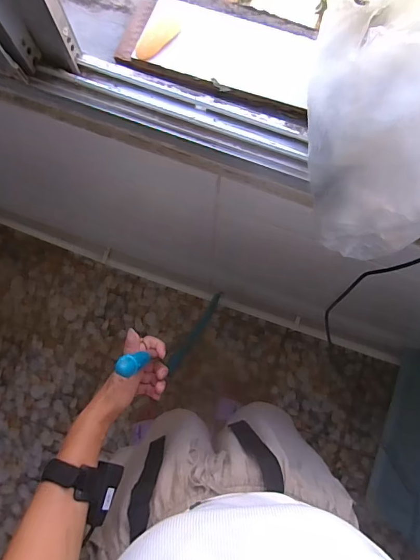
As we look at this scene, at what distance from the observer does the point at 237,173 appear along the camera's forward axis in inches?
19.53

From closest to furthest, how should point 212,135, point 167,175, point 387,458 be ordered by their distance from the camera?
point 212,135 → point 387,458 → point 167,175

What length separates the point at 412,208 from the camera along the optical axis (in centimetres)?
32.0

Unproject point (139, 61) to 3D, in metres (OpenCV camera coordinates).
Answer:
(-0.091, -0.281, 0.493)

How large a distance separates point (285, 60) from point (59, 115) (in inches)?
12.05

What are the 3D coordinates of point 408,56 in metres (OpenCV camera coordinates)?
(0.144, -0.162, 0.278)

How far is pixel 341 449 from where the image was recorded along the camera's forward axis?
1.48 m

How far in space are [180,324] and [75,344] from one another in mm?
422

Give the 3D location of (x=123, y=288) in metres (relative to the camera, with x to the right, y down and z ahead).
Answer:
(-0.351, 0.033, 1.556)

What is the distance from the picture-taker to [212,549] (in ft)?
0.87

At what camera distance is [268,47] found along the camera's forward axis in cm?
50.7

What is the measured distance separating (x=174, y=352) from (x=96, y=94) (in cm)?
117.2

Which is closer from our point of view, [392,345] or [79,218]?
[392,345]

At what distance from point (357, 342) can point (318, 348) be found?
23.5cm

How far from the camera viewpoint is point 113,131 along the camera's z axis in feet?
1.64

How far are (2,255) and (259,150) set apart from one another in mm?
1468

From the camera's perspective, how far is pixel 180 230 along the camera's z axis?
1.50 metres

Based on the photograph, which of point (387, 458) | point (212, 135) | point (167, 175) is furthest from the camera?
point (167, 175)

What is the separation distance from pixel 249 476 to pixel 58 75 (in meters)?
0.57

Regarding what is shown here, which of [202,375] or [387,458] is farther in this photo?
[202,375]

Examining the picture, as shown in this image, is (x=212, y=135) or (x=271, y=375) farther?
(x=271, y=375)

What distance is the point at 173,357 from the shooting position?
153.2 centimetres

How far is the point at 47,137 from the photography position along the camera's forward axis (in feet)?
4.57
